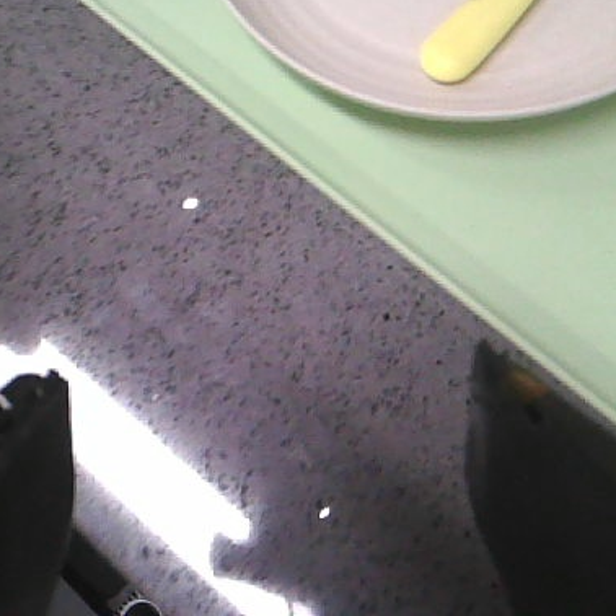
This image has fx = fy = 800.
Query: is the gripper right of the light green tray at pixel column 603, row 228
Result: Nope
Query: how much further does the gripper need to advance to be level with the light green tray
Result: Along the gripper's pointing direction, the light green tray lies ahead of the fingertips by 6.8 inches.
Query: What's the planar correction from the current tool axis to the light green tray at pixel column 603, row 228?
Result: To center the light green tray at pixel column 603, row 228 on the tool axis, the gripper moves 4.8 inches to the right and 1.5 inches down.
